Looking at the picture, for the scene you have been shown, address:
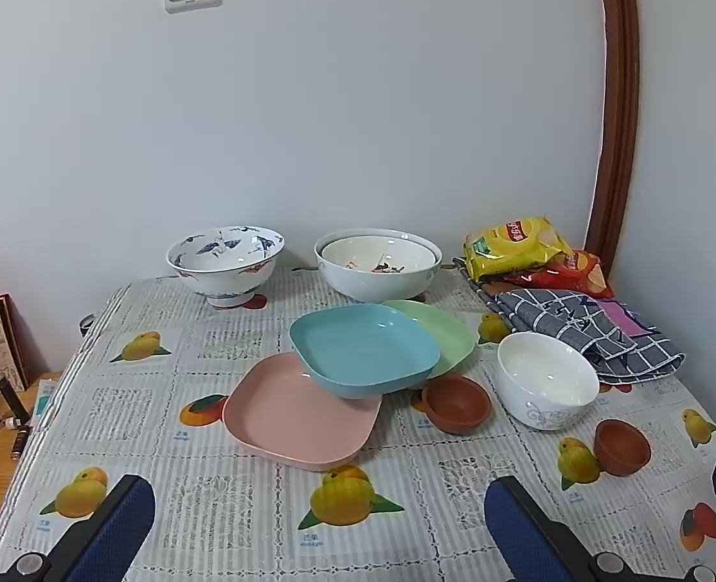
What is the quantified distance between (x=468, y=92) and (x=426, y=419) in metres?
0.566

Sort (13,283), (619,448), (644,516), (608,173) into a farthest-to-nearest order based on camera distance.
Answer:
(608,173), (13,283), (619,448), (644,516)

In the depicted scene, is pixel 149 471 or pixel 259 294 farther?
pixel 259 294

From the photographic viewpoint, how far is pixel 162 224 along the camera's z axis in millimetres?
630

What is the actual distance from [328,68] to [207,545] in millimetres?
660

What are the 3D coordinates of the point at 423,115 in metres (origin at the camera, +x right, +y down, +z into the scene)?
(0.118, -0.310, 0.640)

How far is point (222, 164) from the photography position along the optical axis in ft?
2.015

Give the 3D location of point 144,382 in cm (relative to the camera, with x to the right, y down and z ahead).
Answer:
(-24.8, 10.0, 40.4)

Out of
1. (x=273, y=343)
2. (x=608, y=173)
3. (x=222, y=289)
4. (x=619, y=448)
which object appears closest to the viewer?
(x=619, y=448)

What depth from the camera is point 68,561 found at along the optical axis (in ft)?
0.166

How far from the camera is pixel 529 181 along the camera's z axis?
28.41 inches

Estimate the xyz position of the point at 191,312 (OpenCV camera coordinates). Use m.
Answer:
(-0.245, 0.026, 0.549)

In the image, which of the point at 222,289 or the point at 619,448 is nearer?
the point at 619,448

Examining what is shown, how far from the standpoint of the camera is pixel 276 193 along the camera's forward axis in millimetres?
652

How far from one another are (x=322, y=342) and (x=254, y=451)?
0.151 m

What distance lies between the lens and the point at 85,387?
38.7 cm

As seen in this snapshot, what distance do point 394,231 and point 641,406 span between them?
18.73 inches

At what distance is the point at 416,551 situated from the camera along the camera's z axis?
251mm

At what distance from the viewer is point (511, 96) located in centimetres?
64.4

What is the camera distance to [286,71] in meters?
0.569

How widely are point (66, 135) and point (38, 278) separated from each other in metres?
0.292

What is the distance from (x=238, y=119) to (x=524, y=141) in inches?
20.34

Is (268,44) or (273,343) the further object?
(268,44)
